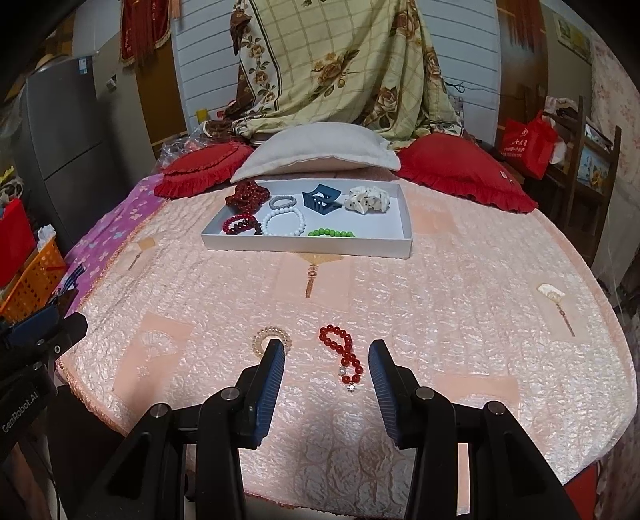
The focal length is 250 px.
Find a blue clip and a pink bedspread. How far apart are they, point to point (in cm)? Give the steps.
Blue clip: at (321, 199), depth: about 42.4 cm
Pink bedspread: at (174, 313), depth: about 29.5 cm
Offset in the image plane: about 27.8 cm
Depth offset = 42.4 - 29.5 = 12.9 cm
Total distance = sqrt(offset in the image plane^2 + depth offset^2) = sqrt(27.8^2 + 12.9^2) = 30.6 cm
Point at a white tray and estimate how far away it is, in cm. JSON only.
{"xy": [385, 230], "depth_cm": 39.1}
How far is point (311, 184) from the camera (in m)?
0.49
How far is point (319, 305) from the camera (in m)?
0.29
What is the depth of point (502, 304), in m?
0.26
